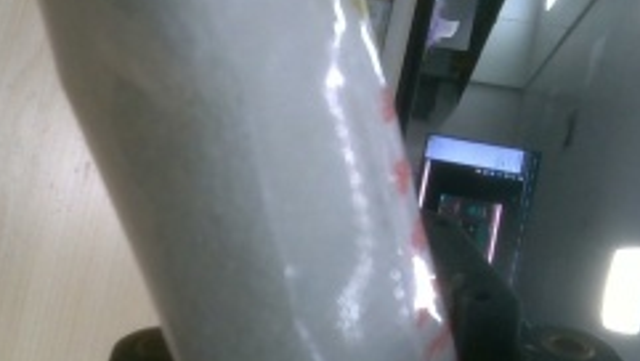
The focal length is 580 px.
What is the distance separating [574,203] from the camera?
3820mm

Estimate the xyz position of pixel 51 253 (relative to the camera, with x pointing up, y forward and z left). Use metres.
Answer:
(-0.042, 0.319, 0.155)

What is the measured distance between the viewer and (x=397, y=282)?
0.212 ft

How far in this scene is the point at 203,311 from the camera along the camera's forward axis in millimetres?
59

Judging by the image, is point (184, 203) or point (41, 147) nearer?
point (184, 203)

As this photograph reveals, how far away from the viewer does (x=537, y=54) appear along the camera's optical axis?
405.7 cm

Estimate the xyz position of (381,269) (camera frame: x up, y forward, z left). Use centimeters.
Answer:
(-1.0, 6.4, -0.7)

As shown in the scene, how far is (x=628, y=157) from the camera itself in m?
3.453

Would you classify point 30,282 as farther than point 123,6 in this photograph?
Yes

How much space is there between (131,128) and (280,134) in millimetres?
15

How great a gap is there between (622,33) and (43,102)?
396.5cm

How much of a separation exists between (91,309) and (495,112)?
12.810 feet

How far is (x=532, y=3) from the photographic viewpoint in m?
3.938

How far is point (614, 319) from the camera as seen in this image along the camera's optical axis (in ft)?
10.911

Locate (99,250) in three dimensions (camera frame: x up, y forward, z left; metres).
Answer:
(-0.047, 0.372, 0.147)

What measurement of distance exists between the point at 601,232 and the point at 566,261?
349 mm

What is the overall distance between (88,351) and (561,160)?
4.041m

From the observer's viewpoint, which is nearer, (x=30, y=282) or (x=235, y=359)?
(x=235, y=359)

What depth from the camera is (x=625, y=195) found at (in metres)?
3.422

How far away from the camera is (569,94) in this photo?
4.037 meters

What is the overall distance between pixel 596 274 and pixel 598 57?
137.1cm
